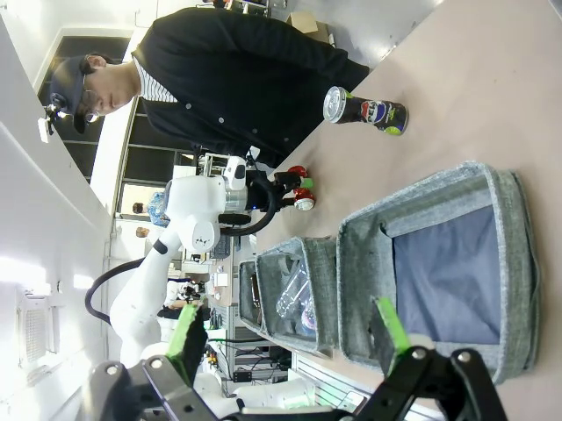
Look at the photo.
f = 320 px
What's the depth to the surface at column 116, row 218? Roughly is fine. 5.2m.
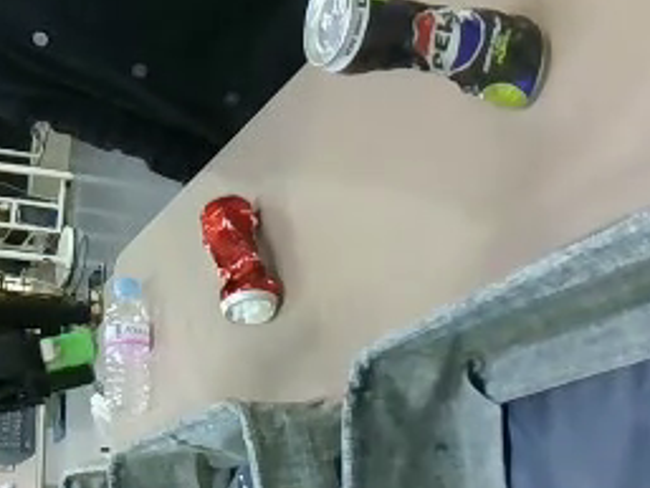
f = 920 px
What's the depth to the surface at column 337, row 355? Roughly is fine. 0.7m.
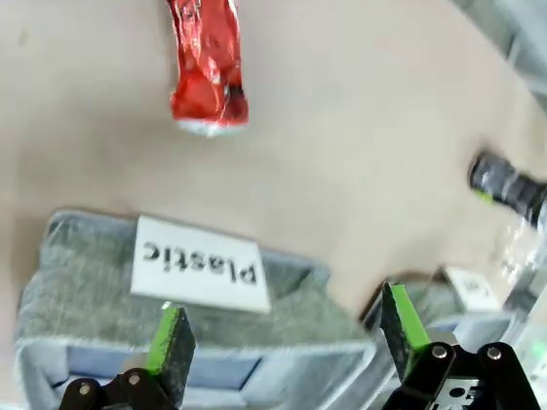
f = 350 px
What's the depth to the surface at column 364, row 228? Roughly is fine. 0.4m.
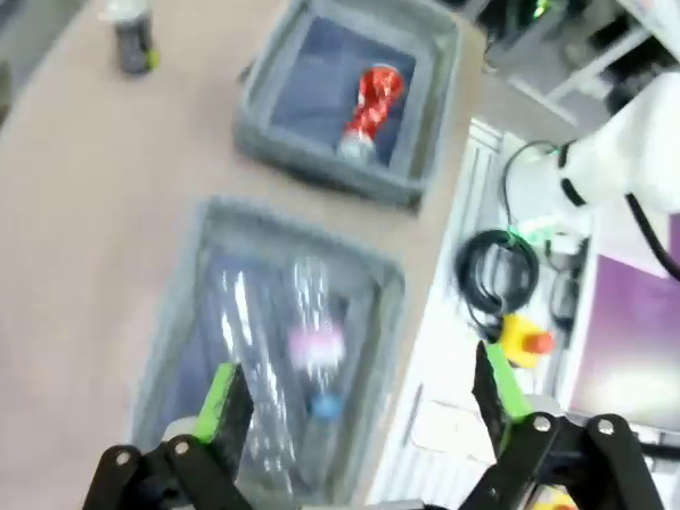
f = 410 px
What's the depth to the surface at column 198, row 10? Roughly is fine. 0.5m.
